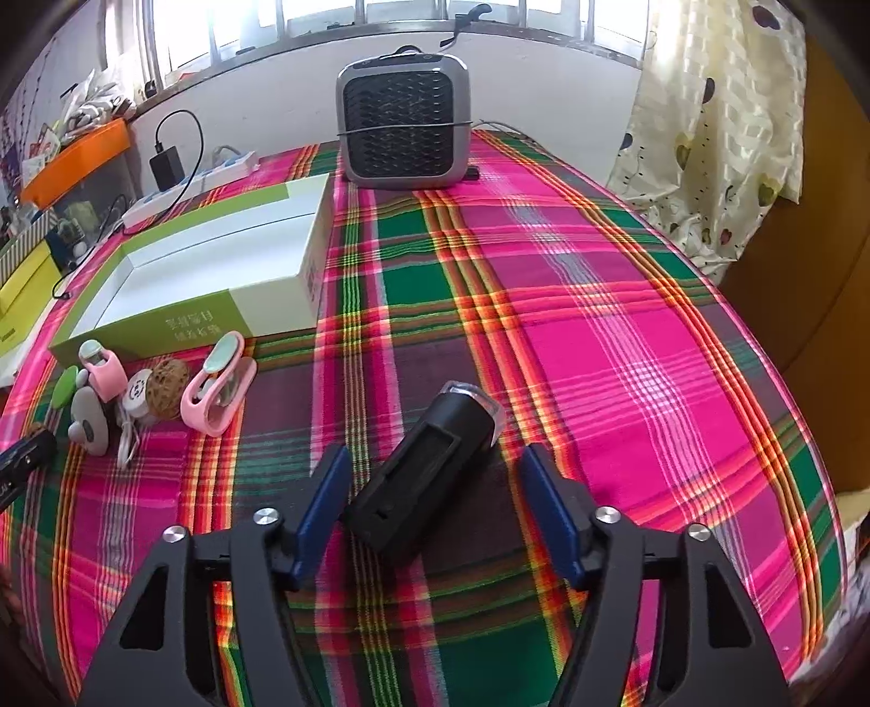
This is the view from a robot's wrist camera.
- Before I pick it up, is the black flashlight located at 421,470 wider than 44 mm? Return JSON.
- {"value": false}
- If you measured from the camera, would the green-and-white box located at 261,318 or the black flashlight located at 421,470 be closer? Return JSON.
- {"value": "black flashlight"}
